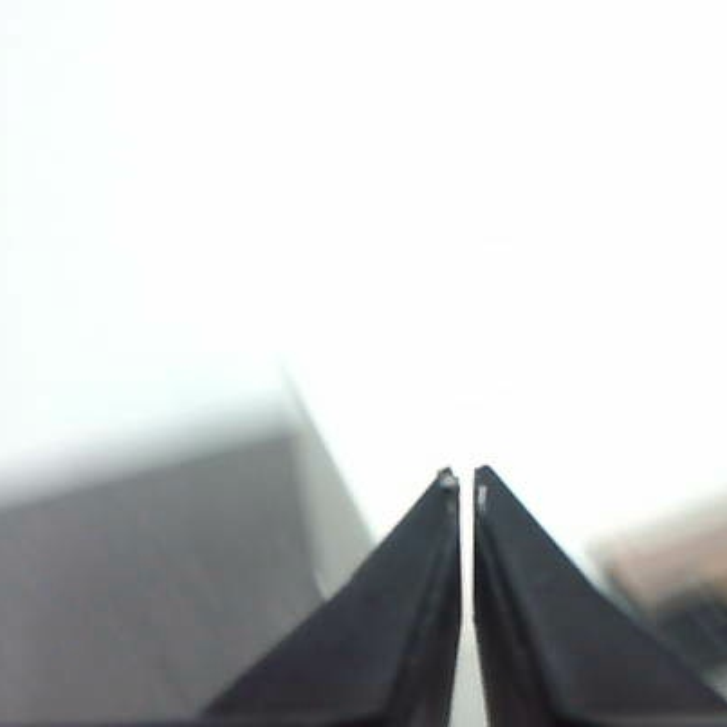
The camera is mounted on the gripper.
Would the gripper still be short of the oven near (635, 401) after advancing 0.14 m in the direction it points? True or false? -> true
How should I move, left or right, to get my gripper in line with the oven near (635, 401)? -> right
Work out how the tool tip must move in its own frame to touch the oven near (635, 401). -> 0.083 m to the right, 0.120 m down and 0.247 m forward
